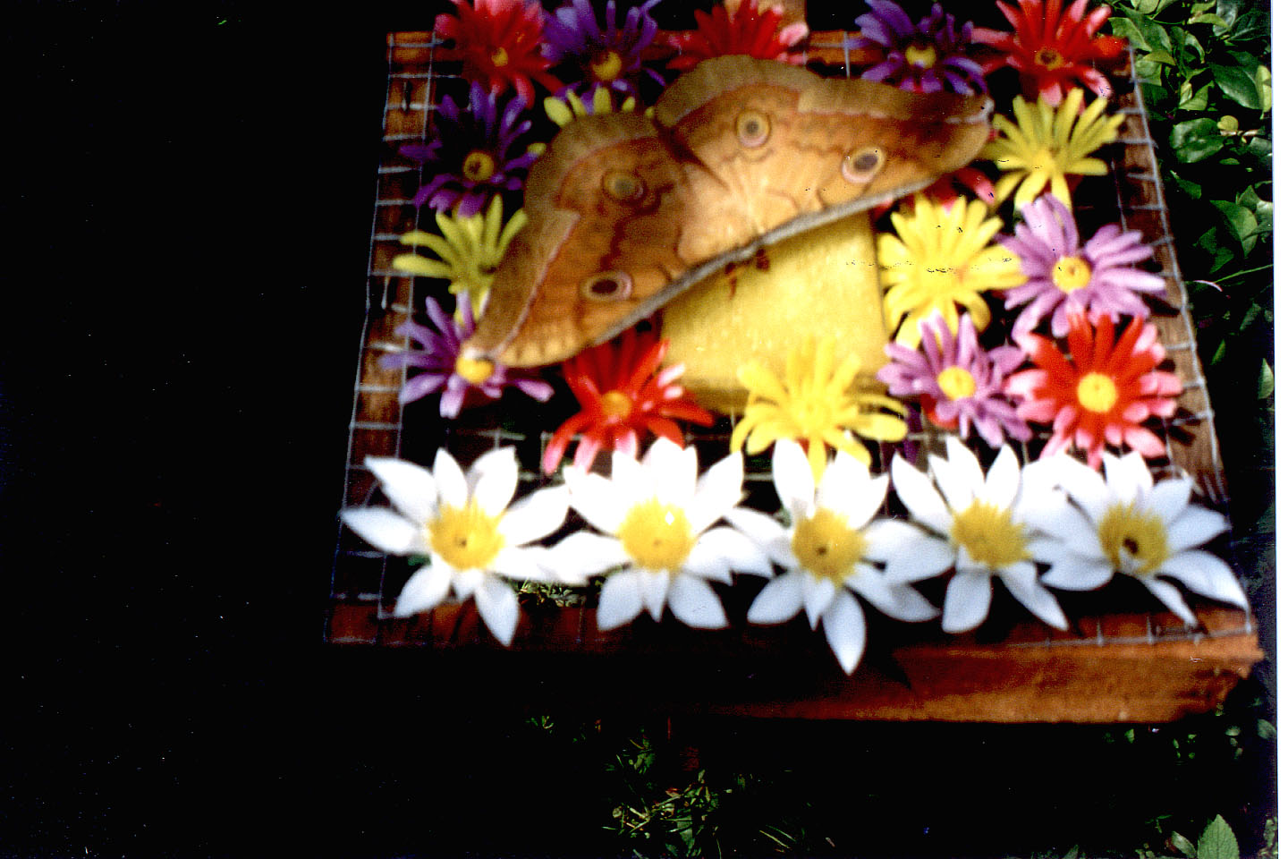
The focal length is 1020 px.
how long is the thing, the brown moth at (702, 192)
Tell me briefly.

That's around 13.7 centimetres.

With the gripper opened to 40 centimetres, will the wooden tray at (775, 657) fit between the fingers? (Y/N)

Y.

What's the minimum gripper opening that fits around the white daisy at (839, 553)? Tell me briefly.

5.0 centimetres wide.

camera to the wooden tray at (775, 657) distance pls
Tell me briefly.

24.3 centimetres.

